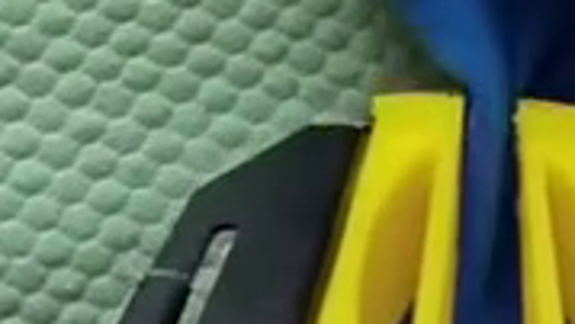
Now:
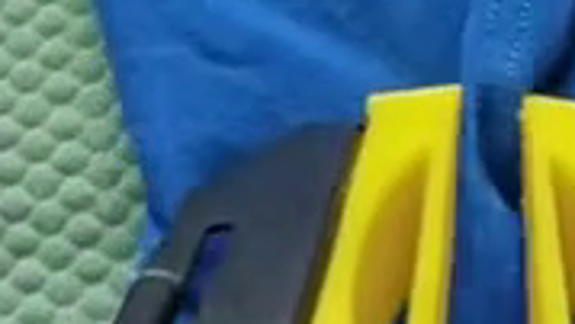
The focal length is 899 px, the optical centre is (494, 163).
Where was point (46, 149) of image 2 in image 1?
out of view
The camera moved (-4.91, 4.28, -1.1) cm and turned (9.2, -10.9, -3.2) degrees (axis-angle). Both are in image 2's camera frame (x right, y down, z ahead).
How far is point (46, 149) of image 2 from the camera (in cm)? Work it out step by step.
Same point in image 1: out of view, so can't triangulate
Estimated depth ≈ 15.9 cm
